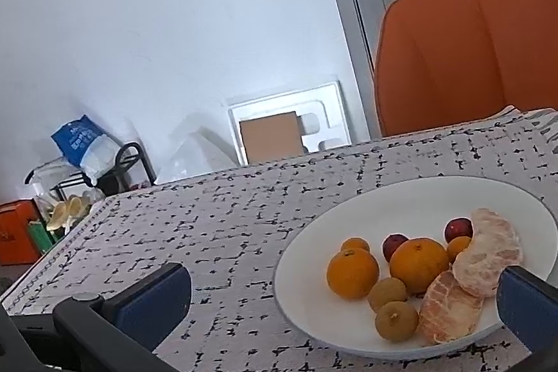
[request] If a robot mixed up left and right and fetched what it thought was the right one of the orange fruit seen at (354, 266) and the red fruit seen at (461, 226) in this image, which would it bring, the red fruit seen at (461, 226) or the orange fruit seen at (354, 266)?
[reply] the orange fruit
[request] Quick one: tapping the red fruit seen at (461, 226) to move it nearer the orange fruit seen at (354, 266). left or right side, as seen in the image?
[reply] right
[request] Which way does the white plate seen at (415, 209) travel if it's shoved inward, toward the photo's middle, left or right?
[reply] left
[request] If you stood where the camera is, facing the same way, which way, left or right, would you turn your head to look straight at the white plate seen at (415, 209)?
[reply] right
